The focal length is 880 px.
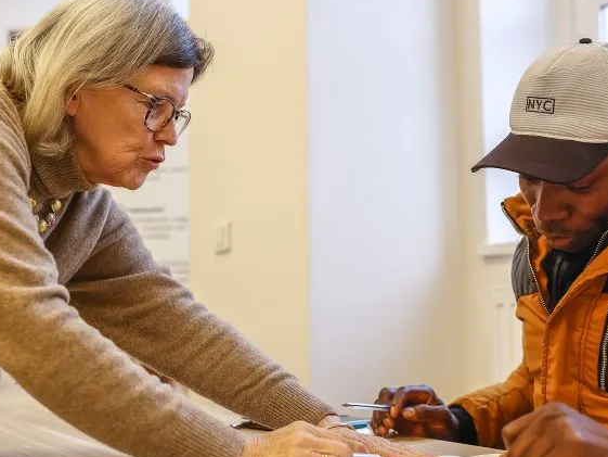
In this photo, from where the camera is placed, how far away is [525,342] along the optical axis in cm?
138

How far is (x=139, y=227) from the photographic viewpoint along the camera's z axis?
13.8 feet

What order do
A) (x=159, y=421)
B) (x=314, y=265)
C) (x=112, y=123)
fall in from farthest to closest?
(x=314, y=265) > (x=112, y=123) > (x=159, y=421)

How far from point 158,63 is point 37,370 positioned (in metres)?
0.48

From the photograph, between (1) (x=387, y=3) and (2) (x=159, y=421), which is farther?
(1) (x=387, y=3)

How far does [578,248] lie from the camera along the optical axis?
124cm

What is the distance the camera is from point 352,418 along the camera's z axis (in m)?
1.54

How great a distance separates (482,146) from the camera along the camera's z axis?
287 cm

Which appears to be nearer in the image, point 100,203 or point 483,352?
point 100,203

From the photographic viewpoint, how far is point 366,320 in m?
2.77

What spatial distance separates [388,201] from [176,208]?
5.28 ft

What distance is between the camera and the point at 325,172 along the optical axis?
2.72m

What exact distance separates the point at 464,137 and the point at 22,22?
2443 millimetres

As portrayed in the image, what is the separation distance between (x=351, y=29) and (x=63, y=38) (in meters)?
1.77

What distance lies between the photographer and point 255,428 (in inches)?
57.0

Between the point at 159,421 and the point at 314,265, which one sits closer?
the point at 159,421

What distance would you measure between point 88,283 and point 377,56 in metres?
1.67

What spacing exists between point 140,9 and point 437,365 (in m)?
1.98

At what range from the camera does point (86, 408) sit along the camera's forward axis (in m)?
0.88

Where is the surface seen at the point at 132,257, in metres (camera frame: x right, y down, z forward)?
(-0.28, 0.05, 1.42)

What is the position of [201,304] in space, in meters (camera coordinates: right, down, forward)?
(-0.16, 0.12, 1.38)

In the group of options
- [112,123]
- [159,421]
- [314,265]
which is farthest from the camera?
[314,265]

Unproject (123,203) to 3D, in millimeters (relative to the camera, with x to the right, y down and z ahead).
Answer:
(-867, -119, 4235)
